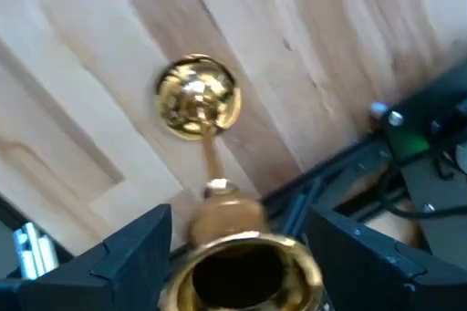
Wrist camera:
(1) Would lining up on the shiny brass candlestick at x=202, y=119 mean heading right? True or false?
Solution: False
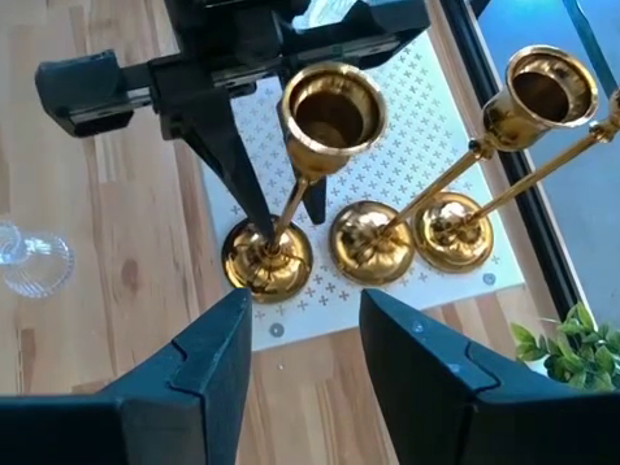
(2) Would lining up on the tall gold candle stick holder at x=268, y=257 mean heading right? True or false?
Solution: False
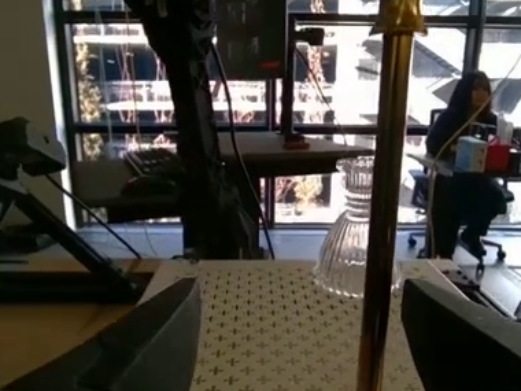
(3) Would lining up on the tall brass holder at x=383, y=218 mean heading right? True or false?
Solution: True
